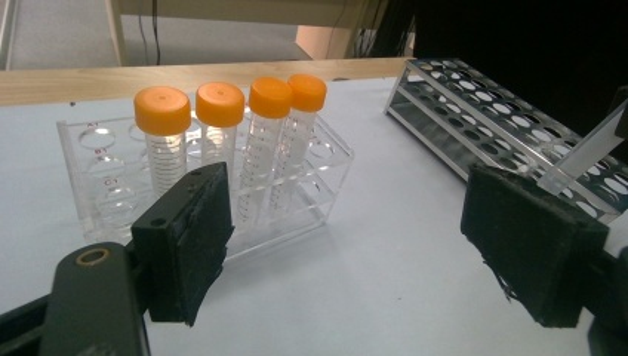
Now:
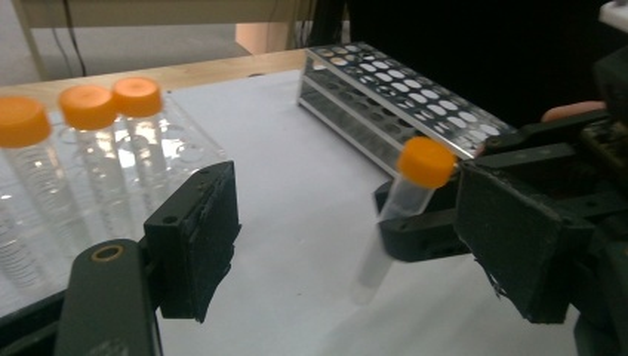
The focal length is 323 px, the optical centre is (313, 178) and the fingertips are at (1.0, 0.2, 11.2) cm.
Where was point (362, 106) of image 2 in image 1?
[456, 122]
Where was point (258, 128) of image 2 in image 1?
[349, 131]
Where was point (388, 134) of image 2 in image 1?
[484, 153]
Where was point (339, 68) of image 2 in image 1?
[441, 83]
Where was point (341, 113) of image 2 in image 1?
[431, 126]
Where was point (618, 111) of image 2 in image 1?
out of view
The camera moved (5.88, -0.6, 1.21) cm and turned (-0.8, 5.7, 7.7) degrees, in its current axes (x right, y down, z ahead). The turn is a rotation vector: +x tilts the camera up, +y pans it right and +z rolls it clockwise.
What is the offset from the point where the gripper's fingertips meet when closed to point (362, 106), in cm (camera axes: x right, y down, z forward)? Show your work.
Match in image 1: (456, 122)
Lens distortion: small
Corrected for the turn = (456, 122) rotated by (0.8, -5.7, -7.7) degrees = (411, 104)
Disparity in x = 411 - 362 = 49 px
Pixels from centre = 411 - 313 = 98 px
Depth = (focal length * move right - pixels from centre * move ahead) / disparity = (323 * 5.88 - 98 * 1.21) / 49 = (1899.24 - 118.58) / 49 = 1780.66 / 49 = 36.3 cm
Right of the camera = (x - centre x) * depth / focal length = (362 - 313) * 36.3 / 323 = 5.5 cm
Down from the camera = (y - centre y) * depth / focal length = (106 - 178) * 36.3 / 323 = -8.1 cm
From the fingertips = (right, down, depth) - fingertips = (5.5, -8.1, 36.3) - (1.0, 0.2, 11.2) = (4.5, -8.3, 25.1) cm
Between the fingers? no
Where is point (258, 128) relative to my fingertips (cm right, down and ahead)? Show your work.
Match in image 1: (349, 131)
Lens distortion: small
Corrected for the turn = (349, 131) rotated by (0.8, -5.7, -7.7) degrees = (310, 124)
Disparity in x = 310 - 258 = 52 px
Pixels from centre = 310 - 313 = -3 px
Depth = (focal length * move right - pixels from centre * move ahead) / disparity = (323 * 5.88 - (-3) * 1.21) / 52 = (1899.24 - (-3.63)) / 52 = 1902.87 / 52 = 36.6 cm
Right of the camera = (x - centre x) * depth / focal length = (258 - 313) * 36.6 / 323 = -6.2 cm
Down from the camera = (y - centre y) * depth / focal length = (128 - 178) * 36.6 / 323 = -5.7 cm
From the fingertips = (right, down, depth) - fingertips = (-6.2, -5.7, 36.6) - (1.0, 0.2, 11.2) = (-7.2, -5.9, 25.4) cm
Between the fingers? no
